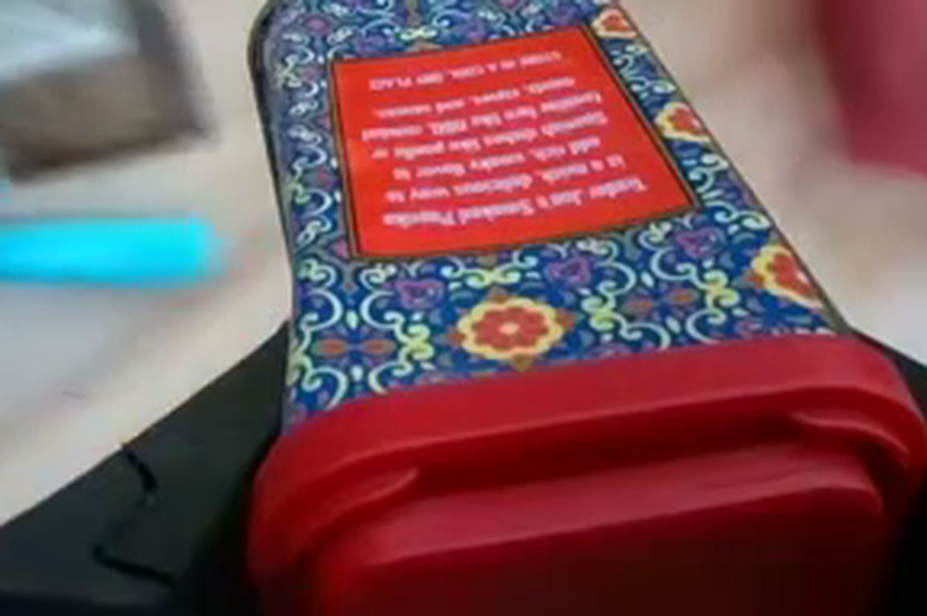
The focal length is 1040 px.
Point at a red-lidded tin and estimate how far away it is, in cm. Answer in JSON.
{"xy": [540, 283], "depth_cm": 7.8}
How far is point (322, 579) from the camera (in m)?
0.064
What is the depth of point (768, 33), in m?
0.471
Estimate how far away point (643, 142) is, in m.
0.093
